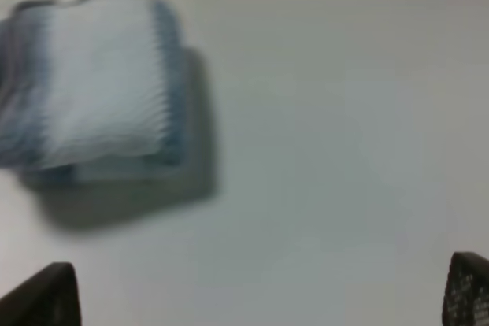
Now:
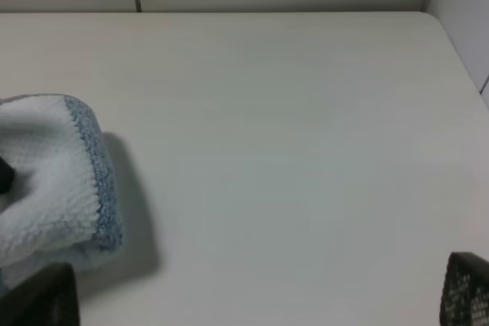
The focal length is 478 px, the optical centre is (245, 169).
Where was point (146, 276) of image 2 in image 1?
[199, 198]
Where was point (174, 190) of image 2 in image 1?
[240, 119]
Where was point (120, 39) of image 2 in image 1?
out of view
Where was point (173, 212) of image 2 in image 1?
[235, 141]
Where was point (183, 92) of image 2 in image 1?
[268, 17]
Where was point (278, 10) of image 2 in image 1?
out of view
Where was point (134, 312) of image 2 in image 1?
[182, 229]
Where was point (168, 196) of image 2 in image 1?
[233, 124]
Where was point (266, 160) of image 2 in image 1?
[338, 106]
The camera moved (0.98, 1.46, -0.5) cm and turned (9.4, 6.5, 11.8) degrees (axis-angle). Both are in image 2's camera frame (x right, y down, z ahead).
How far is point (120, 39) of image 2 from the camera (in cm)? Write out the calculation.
In image 1: out of view, so can't triangulate
Depth ≈ 61.5 cm
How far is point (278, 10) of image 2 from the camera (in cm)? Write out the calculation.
In image 1: out of view, so can't triangulate
Depth ≈ 67.7 cm
